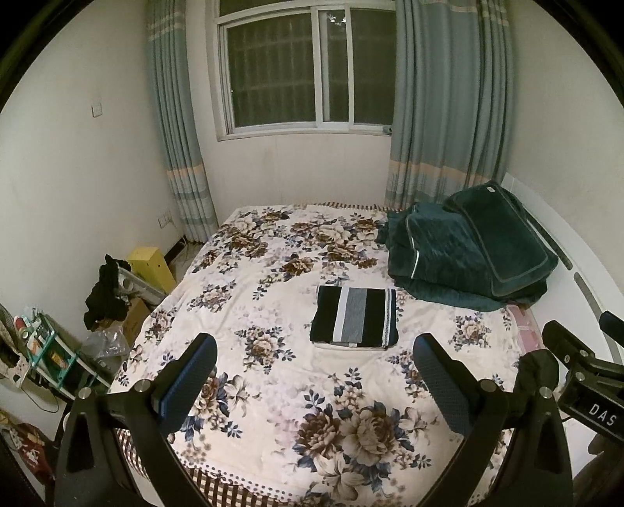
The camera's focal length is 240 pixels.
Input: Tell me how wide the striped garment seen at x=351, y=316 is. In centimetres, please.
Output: 27.8 cm
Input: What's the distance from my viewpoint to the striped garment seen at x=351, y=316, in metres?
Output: 0.791 m
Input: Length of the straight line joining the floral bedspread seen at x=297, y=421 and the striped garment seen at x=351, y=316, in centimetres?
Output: 39.0 cm
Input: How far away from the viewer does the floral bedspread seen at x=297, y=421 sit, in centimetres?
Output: 58.9 cm
